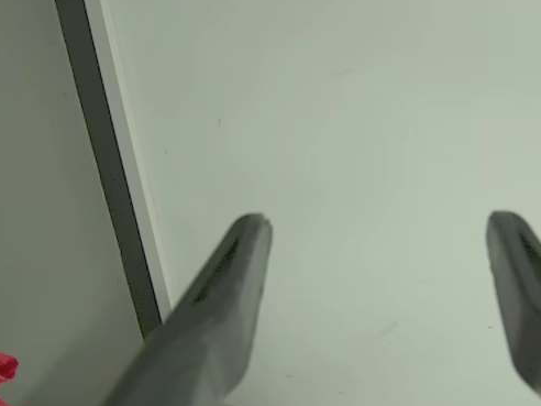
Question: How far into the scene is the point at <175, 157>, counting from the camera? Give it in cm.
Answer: 80.4 cm.

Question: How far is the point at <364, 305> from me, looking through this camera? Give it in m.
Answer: 0.848 m.

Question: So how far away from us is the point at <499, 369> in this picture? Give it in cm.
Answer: 84.2 cm.

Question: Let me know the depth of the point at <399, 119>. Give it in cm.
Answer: 68.6 cm.

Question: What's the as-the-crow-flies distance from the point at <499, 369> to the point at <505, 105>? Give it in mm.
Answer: 457 mm.

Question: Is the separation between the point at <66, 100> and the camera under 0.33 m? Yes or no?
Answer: No.

